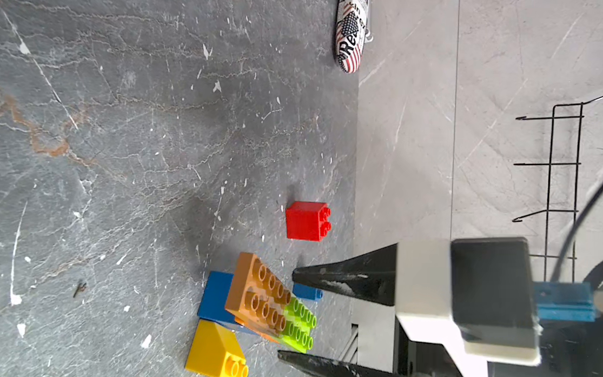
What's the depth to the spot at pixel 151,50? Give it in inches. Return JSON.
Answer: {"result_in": 7.9}
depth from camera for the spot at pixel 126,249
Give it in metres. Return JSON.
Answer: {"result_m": 0.186}
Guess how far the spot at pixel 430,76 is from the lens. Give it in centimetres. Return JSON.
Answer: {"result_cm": 74.0}
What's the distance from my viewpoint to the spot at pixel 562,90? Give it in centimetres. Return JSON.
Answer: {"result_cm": 66.6}
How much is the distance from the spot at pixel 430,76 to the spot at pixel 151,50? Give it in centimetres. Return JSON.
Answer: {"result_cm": 64.8}
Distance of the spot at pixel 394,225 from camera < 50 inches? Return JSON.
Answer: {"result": true}
